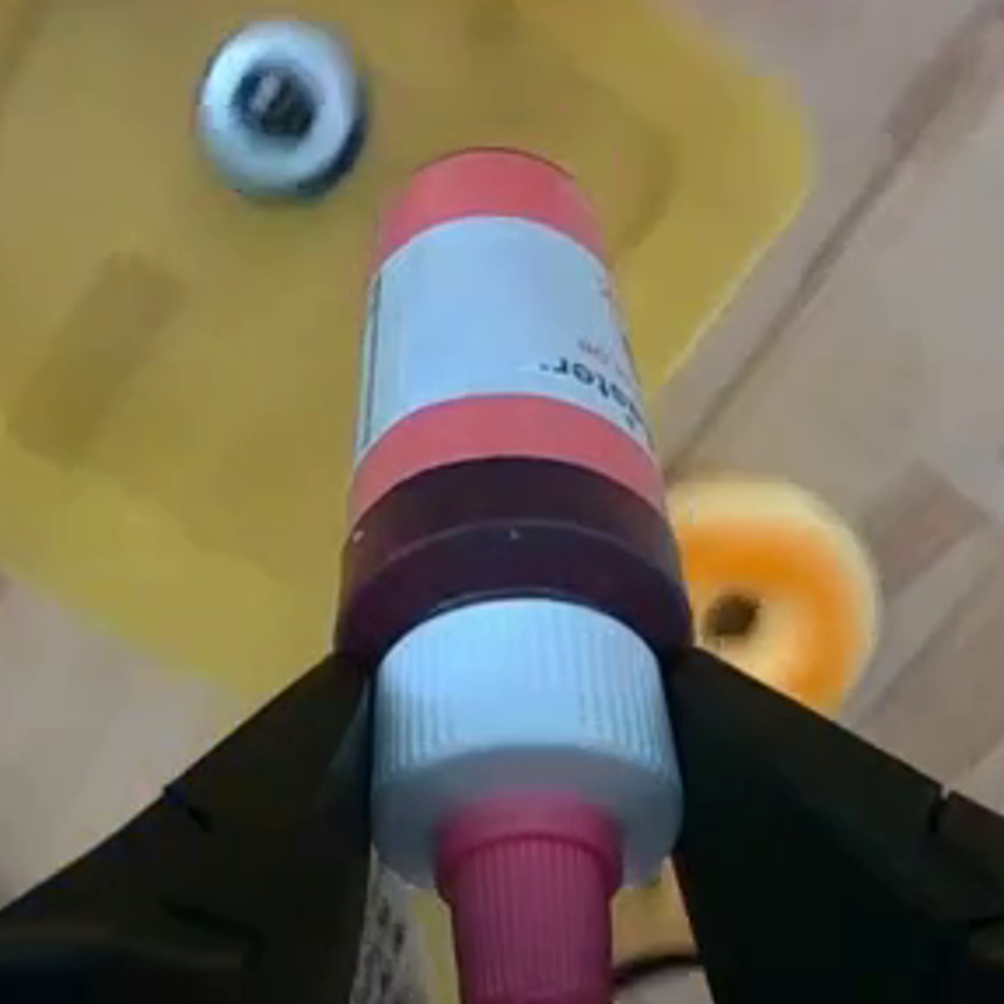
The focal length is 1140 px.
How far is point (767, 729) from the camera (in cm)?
8.5
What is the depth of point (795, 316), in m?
0.320
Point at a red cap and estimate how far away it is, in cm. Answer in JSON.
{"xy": [529, 844], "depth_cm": 8.8}
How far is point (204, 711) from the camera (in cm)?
34.5
